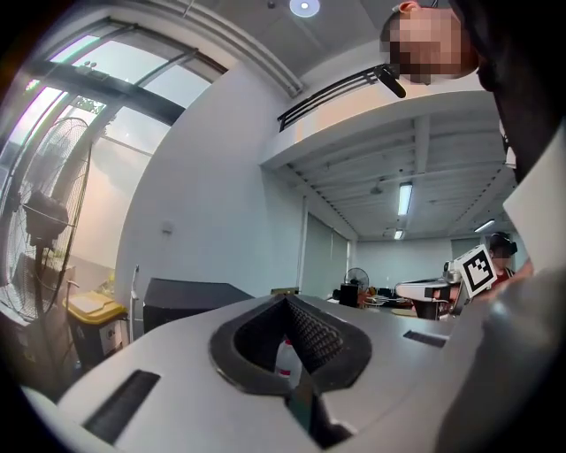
**Question:** Between the surface at (x=253, y=292) and the surface at (x=400, y=205), how much farther out is the latter? Tell me briefly.
**Answer:** Estimated 0.41 metres.

**Question:** Checking: how far is the surface at (x=260, y=111) from the surface at (x=400, y=205)? Tell me briefly.
**Answer:** Estimated: 3.08 metres.

**Question:** How much distance lies between the surface at (x=184, y=306) and the surface at (x=363, y=202), point to point? Tell me briefly.
**Answer:** Somewhere around 3.51 metres.

